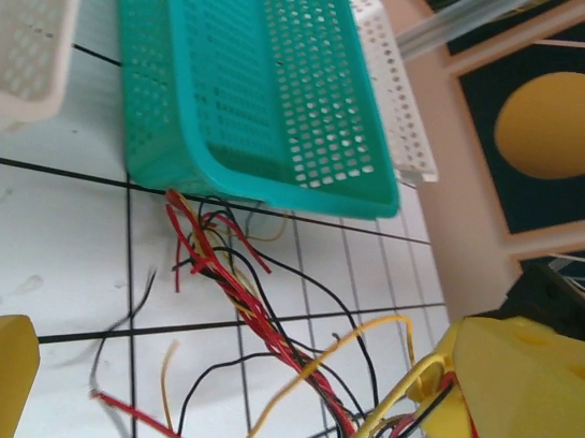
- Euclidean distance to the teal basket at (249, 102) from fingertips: 37.0 centimeters.
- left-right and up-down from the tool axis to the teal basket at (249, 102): Right 0.7 centimeters, down 5.0 centimeters.
